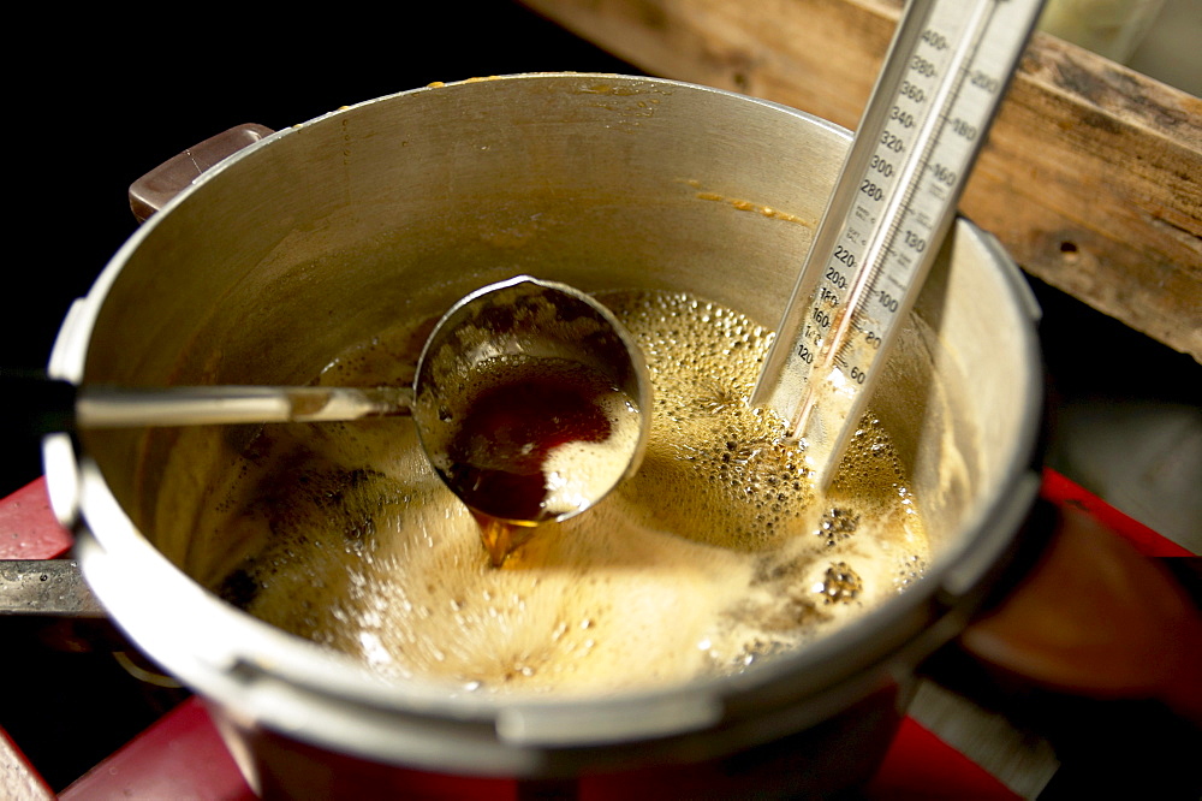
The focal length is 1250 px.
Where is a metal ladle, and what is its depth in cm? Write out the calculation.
Location: (433, 401)
Edge pixels: (10, 396), (649, 386)
Apparent size = sqrt((649 - 10)**2 + (396 - 386)**2) = 639 px
Physical size ~ 19.6 cm
Depth = focal length * physical size / apparent size = 1250 * 19.6 / 639 = 38.3 cm
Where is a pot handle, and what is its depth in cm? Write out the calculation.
Location: (189, 168)
Edge pixels: (130, 206), (262, 125)
Apparent size = sqrt((262 - 130)**2 + (206 - 125)**2) = 155 px
Physical size ~ 4.7 cm
Depth = focal length * physical size / apparent size = 1250 * 4.7 / 155 = 37.9 cm
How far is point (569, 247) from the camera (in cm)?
44.0
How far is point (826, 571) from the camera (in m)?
0.37
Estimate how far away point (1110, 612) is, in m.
0.28
